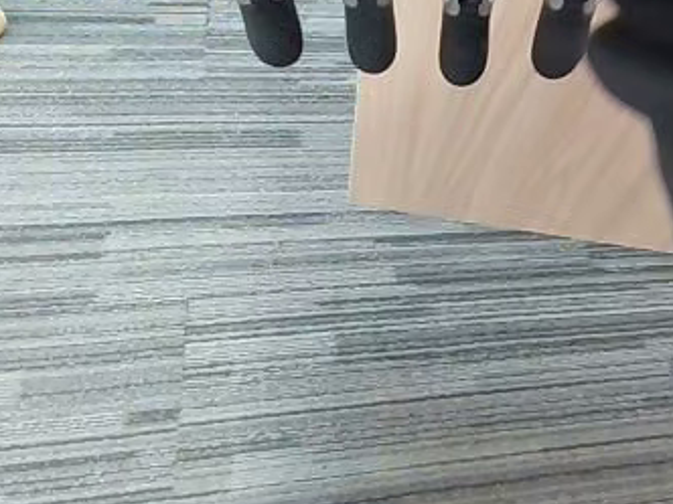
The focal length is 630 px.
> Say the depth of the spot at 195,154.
0.684m.
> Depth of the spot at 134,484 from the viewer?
0.532m.
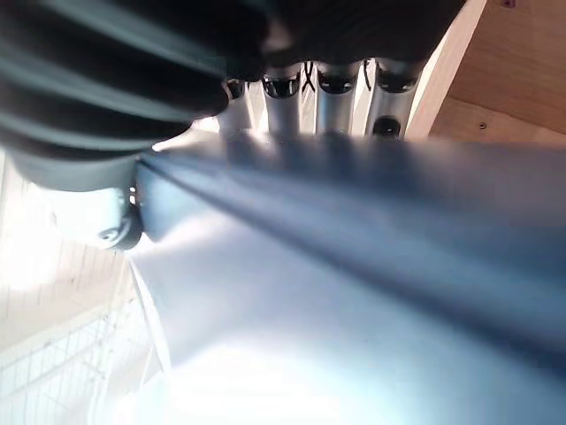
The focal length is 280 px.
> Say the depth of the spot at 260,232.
0.085m.
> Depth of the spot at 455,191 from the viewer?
0.074m.
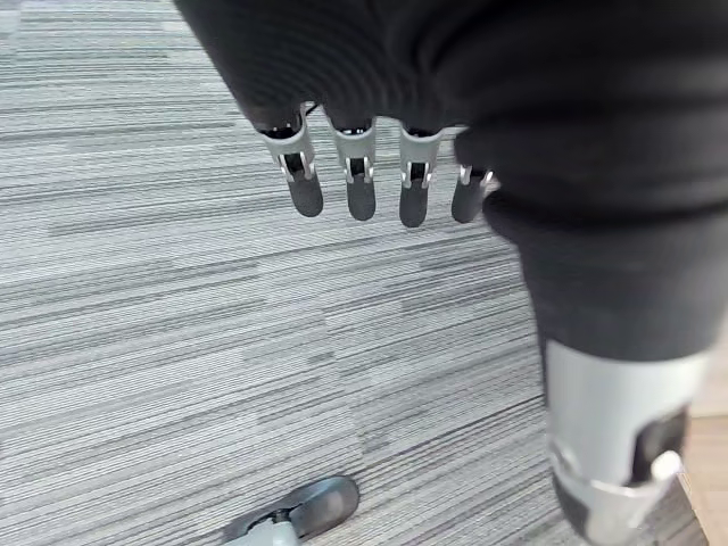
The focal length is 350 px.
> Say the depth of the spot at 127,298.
0.491m.
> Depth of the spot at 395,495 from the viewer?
0.472m.
